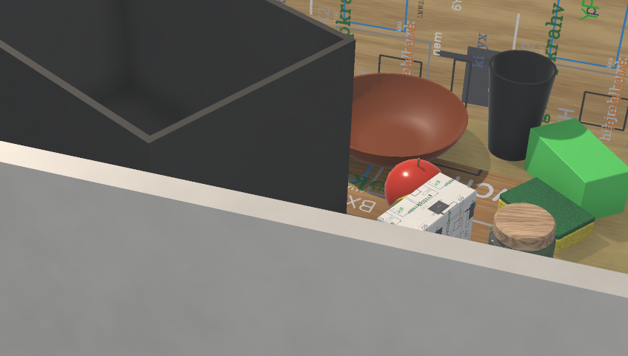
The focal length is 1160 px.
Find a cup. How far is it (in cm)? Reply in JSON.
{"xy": [517, 100], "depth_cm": 130.1}
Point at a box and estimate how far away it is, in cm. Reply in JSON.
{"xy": [578, 167], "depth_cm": 125.5}
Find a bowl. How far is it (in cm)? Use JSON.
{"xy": [403, 119], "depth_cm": 141.3}
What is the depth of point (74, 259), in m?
0.741
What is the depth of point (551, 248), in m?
1.045
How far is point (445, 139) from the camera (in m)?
1.362
